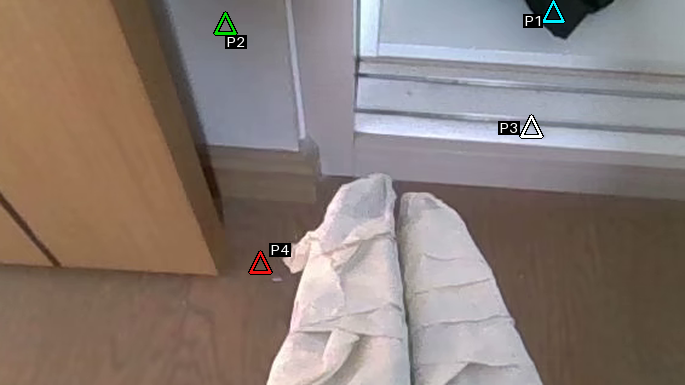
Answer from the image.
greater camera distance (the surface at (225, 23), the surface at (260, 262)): The surface at (260, 262)
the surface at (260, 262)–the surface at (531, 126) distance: 285 millimeters
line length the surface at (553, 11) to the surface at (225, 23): 323 millimeters
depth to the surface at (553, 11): 737 millimeters
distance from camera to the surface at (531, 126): 743 millimeters
